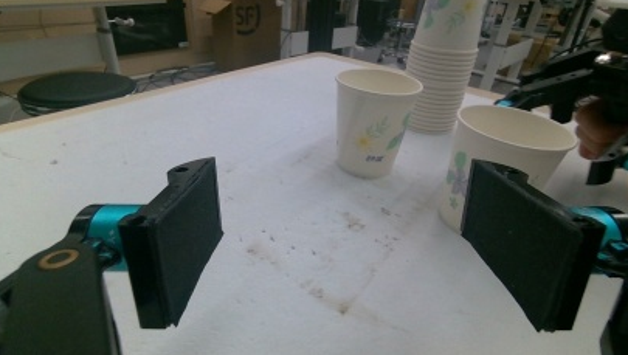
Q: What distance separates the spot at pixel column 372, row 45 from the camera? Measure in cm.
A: Looking through the camera, the spot at pixel column 372, row 45 is about 334.4 cm away.
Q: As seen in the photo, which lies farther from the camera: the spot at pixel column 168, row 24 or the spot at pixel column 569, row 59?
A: Given the spot at pixel column 168, row 24 and the spot at pixel column 569, row 59, the farther one from the lens is the spot at pixel column 168, row 24.
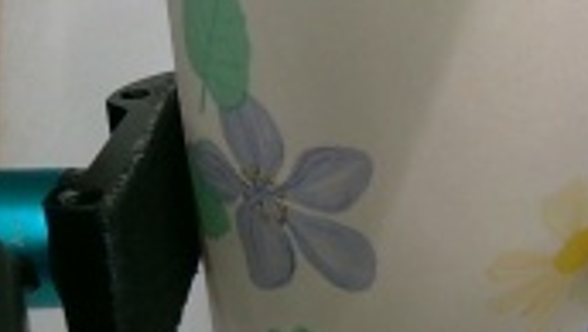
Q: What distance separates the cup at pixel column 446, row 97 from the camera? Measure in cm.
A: Looking through the camera, the cup at pixel column 446, row 97 is about 6.8 cm away.
